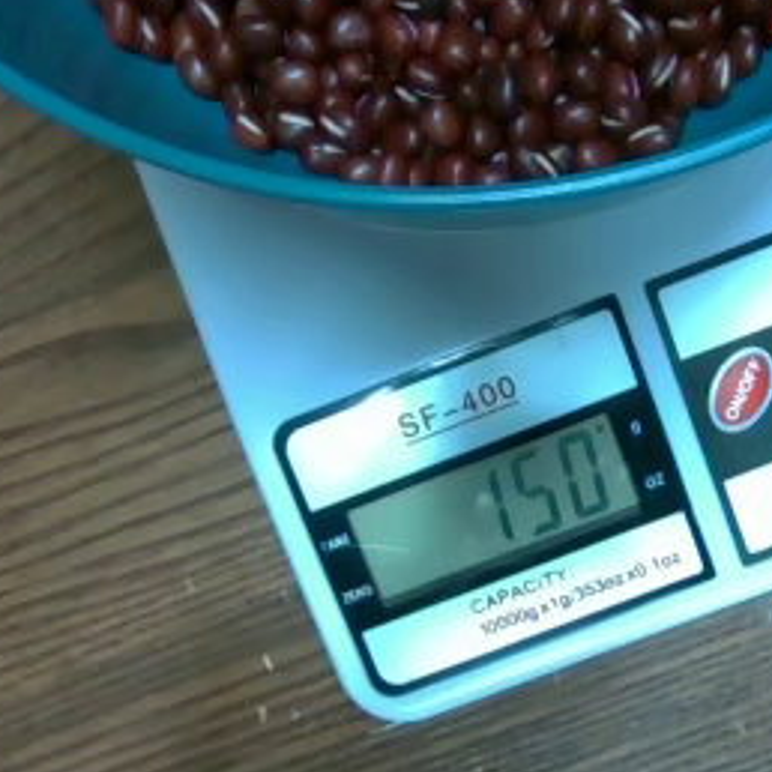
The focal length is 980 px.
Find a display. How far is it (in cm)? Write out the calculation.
Pixel: (552, 489)
Edges: (367, 555), (623, 462)
Span in the image = √((623 - 367)² + (555 - 462)²) = 272 px
Real span ≈ 5.1 cm
Distance from the camera = focal length · real span / span in the image = 980 · 5.1 / 272 = 18.4 cm
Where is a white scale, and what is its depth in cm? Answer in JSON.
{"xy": [596, 417], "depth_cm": 17.9}
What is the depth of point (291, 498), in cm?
18.2
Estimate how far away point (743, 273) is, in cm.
17.6
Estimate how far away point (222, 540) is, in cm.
20.2
